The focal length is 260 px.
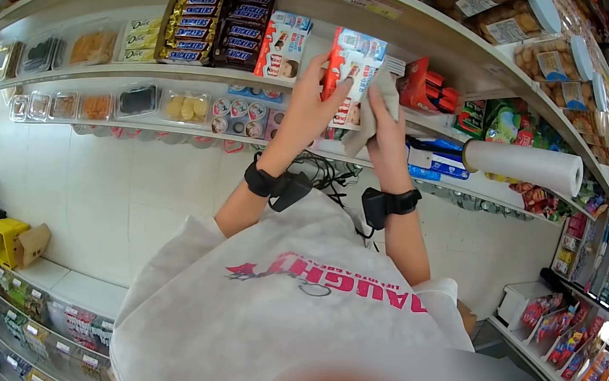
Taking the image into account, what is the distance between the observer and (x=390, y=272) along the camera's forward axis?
0.37m

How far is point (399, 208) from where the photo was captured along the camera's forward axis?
402mm

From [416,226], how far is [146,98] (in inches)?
41.46

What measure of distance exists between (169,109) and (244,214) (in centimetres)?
74.9

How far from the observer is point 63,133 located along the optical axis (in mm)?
1217

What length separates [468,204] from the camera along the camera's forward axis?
151.1 centimetres

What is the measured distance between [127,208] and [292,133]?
5.273 ft

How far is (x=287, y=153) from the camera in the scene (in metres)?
0.35

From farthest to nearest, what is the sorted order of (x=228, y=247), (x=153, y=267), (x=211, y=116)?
1. (x=211, y=116)
2. (x=228, y=247)
3. (x=153, y=267)

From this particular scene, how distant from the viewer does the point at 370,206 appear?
1.348 feet

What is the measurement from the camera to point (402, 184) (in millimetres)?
390

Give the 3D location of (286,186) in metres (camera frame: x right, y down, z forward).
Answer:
(-0.027, -0.007, 0.383)

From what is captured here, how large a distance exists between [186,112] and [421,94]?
31.48 inches

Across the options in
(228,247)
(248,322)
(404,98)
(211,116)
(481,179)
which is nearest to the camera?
(248,322)

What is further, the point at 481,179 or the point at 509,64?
the point at 481,179

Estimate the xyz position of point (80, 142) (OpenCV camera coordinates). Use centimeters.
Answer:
(-148.5, -35.5, 124.7)

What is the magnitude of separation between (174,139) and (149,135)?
1.129 ft

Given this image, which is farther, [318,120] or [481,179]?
[481,179]

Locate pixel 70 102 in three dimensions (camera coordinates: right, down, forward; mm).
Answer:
(-1071, -435, 786)

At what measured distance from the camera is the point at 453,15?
0.33 meters

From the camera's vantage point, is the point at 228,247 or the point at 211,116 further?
the point at 211,116

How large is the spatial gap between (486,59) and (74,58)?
1.06 metres

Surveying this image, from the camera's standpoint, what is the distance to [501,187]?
3.977ft
